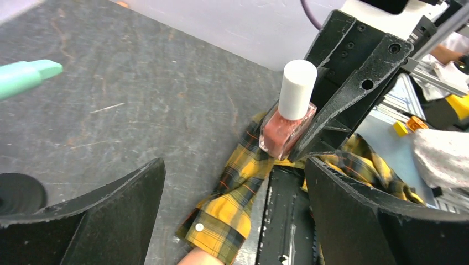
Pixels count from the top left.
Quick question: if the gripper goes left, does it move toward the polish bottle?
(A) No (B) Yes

(A)

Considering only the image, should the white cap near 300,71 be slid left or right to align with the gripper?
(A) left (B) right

(A)

